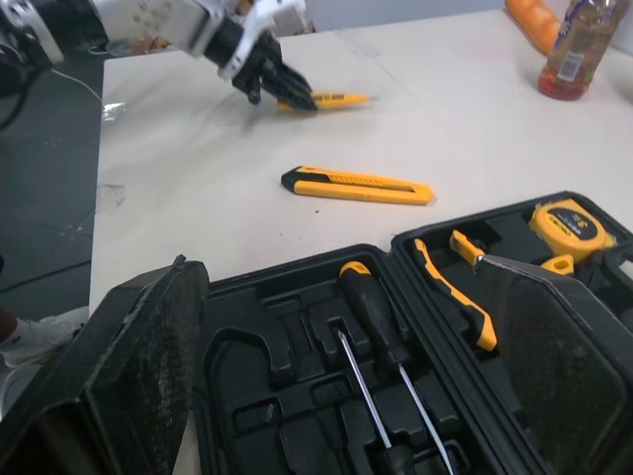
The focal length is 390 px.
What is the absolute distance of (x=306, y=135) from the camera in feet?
1.489

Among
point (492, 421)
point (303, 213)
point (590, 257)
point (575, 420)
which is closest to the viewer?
point (575, 420)

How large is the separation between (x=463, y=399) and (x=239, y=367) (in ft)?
0.448

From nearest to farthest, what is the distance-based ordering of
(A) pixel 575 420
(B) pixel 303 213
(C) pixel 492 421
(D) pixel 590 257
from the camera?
(A) pixel 575 420 < (C) pixel 492 421 < (D) pixel 590 257 < (B) pixel 303 213

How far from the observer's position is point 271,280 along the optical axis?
0.922 ft

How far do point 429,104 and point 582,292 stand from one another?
485mm

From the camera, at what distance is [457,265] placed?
290 mm

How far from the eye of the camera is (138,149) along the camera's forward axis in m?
0.440

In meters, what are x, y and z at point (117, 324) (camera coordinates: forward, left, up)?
(0.063, 0.032, -0.014)

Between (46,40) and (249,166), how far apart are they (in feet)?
0.664

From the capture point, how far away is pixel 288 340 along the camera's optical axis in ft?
0.838

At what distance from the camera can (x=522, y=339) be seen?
0.080m

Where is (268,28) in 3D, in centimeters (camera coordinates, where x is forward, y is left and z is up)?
(40.5, 5.0, 22.1)

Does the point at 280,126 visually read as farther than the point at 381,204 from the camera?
Yes

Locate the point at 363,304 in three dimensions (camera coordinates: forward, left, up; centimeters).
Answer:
(26.4, -3.2, -4.5)

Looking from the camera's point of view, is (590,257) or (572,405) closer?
(572,405)

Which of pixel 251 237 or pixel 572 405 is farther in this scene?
pixel 251 237

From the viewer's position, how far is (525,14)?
68.3cm

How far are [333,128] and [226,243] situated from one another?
21.1 cm

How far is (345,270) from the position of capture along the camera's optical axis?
0.284 m

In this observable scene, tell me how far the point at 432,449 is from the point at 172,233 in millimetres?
266

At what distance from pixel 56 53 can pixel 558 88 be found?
1.894 ft

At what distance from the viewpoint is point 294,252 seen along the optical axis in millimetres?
329
